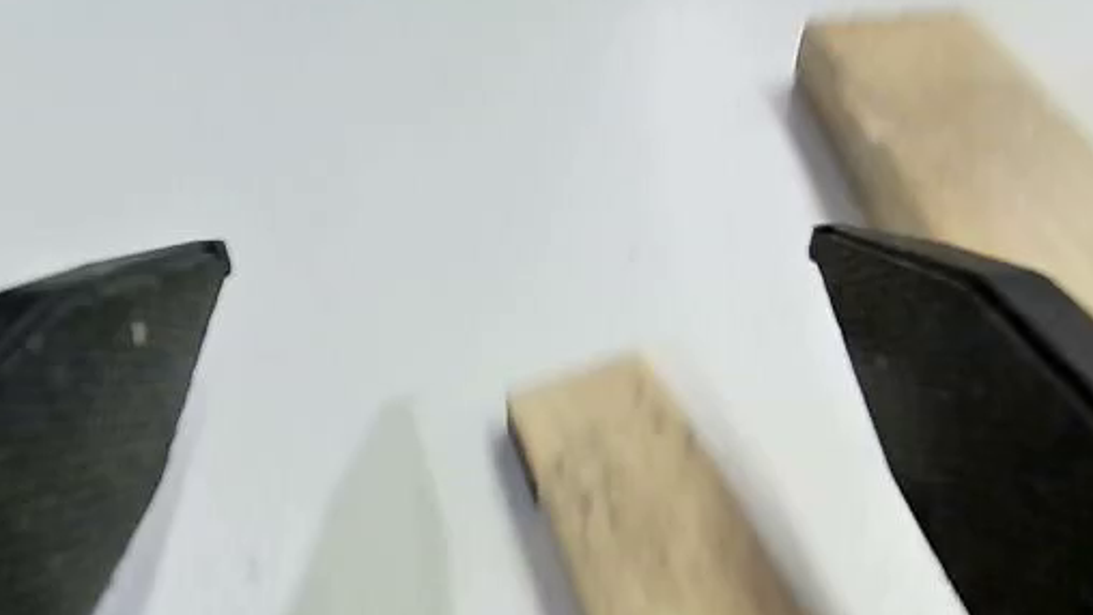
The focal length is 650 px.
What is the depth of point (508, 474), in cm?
12.5
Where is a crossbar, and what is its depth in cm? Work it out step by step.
Pixel: (672, 538)
Edges: (578, 596), (754, 522)
Size in pixels = √((754 - 578)² + (596 - 522)²) = 191 px
True size ≈ 3.0 cm
Distance from the camera = focal length · true size / size in pixels = 650 · 3.0 / 191 = 10.2 cm
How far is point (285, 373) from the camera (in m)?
0.147
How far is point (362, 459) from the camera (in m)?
0.130
